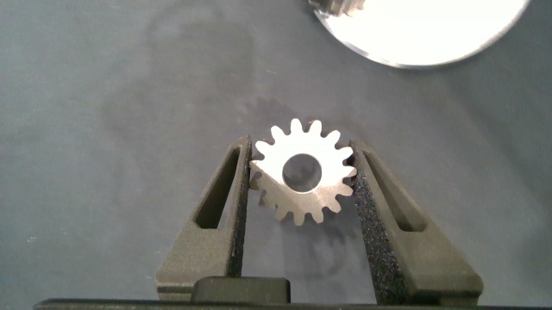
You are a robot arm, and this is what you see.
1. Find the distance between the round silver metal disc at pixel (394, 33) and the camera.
~0.17 metres
